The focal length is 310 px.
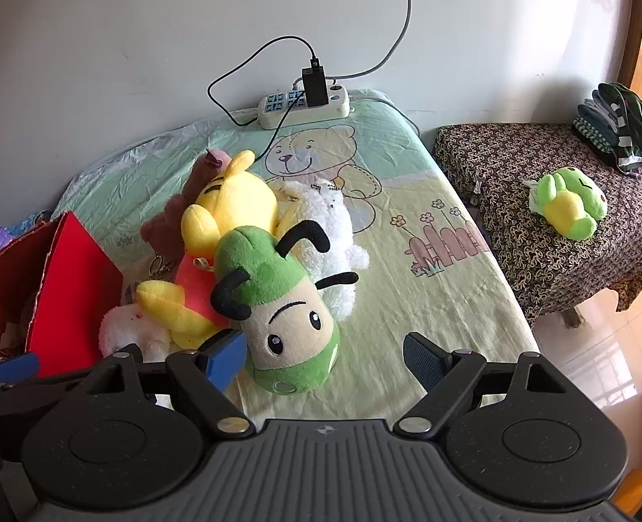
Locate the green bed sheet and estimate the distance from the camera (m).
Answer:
(429, 301), 0.287 m

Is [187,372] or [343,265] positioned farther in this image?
[343,265]

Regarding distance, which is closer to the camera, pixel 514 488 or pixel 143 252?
pixel 514 488

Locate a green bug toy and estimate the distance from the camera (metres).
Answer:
[279, 305], 0.205 metres

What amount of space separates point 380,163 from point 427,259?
174 millimetres

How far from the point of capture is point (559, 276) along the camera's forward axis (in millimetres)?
429

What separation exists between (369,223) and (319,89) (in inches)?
10.57

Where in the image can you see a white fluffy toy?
[329, 222]

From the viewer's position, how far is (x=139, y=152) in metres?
0.55

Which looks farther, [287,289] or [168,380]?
[287,289]

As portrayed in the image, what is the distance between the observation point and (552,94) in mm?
620

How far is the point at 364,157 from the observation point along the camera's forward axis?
0.43 metres

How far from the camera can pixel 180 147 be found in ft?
1.74

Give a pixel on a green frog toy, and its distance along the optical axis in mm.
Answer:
(570, 203), 422 mm

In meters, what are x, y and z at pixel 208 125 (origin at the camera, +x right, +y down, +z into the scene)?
(-0.225, -0.269, 0.549)

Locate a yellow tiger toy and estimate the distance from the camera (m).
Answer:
(229, 206), 0.250 m

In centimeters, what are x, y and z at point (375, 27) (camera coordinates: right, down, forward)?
(10.6, -46.2, 48.3)

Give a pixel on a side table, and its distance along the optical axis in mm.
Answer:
[533, 256], 449 mm

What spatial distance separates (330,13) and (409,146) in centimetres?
31.5

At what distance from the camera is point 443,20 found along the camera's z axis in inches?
18.56

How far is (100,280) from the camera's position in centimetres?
29.7

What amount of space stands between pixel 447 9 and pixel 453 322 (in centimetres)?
62.5

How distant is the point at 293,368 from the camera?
0.664 ft
